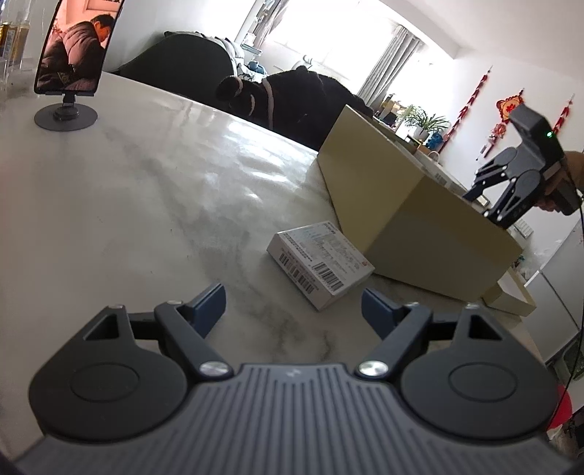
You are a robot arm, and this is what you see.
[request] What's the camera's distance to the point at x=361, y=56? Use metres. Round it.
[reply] Estimated at 4.03 metres.
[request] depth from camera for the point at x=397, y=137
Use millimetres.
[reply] The point at x=397, y=137 sits about 470 millimetres away.
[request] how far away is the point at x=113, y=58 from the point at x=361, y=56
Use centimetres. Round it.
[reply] 454 centimetres or so.
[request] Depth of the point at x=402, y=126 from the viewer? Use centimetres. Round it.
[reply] It's 370 centimetres away.
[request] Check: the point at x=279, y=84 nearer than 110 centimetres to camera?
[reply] Yes
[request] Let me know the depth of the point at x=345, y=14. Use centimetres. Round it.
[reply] About 355 centimetres from the camera.
